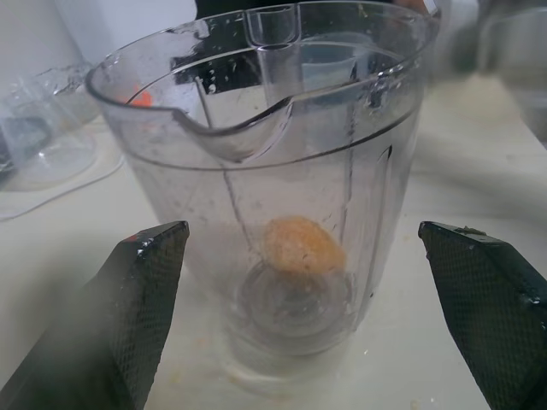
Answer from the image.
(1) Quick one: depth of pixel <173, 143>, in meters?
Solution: Roughly 0.087 m.
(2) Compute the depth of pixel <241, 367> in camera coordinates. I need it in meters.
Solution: Roughly 0.209 m.
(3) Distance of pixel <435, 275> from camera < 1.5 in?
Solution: No.
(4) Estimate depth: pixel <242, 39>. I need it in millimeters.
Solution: Roughly 179 mm.
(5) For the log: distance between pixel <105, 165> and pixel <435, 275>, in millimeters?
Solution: Roughly 428 mm.
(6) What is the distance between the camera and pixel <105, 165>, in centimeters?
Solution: Roughly 42.7 cm.
